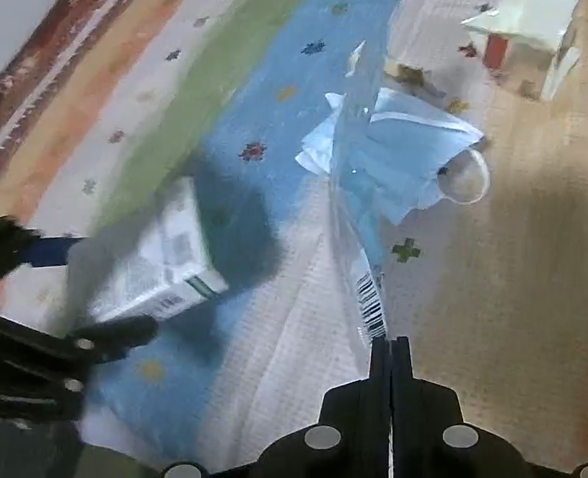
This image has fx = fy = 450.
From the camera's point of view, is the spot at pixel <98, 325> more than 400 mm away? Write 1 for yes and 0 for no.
0
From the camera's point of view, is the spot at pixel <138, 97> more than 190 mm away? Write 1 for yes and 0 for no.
1
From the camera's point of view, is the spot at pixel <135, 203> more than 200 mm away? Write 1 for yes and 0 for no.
1
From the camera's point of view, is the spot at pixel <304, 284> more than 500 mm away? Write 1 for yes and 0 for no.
0
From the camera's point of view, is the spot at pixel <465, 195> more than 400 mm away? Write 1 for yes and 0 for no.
0
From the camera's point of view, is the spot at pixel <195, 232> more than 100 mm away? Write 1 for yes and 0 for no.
1
